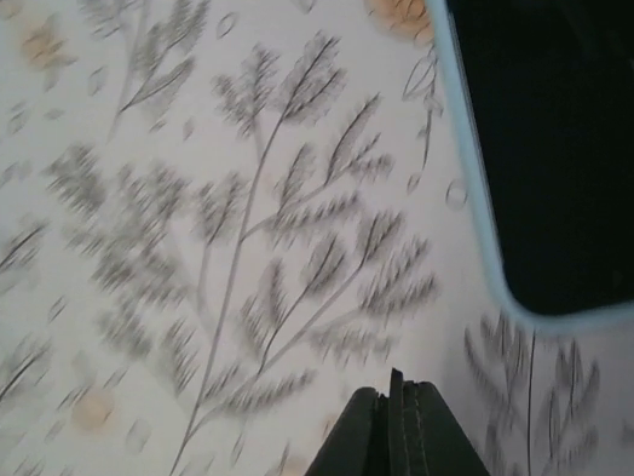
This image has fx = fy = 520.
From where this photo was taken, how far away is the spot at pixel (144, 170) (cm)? 14.3 cm or so.
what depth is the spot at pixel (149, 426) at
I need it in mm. Its depth is about 144 mm.
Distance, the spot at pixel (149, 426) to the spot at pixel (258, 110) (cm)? roughly 8.8 cm
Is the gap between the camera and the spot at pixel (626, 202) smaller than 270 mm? yep
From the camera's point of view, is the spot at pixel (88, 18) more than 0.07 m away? yep
